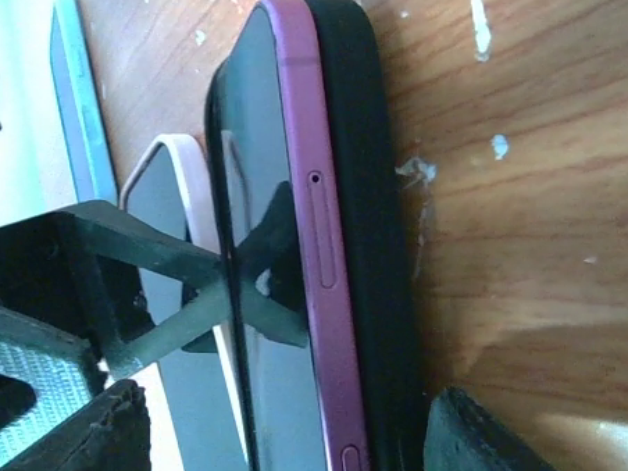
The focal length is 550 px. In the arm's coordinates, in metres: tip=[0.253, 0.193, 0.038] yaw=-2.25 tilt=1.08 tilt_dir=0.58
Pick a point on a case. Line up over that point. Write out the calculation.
Case: pixel (374, 236)
Spot straight below the gripper: (314, 397)
Gap right in the image ≈ 0.000 m
Gap up in the image ≈ 0.028 m
Image right, in the arm's axes = (cos(yaw), sin(yaw)) = (cos(-2.25), sin(-2.25)) = (-0.628, -0.778)
Image up, in the arm's axes = (-sin(yaw), cos(yaw)) = (0.778, -0.628)
Move = gap right × image right + gap up × image up = 0.000 × (-0.628, -0.778) + 0.028 × (0.778, -0.628) = (0.022, -0.018) m
Goal = tip + move = (0.253, 0.193) + (0.022, -0.018) = (0.275, 0.175) m
Length of the move = √(0.022² + (-0.018)²) = 0.028 m
Lined up before moving (within 0.02 m)? 0.028 ≥ 0.02, so no
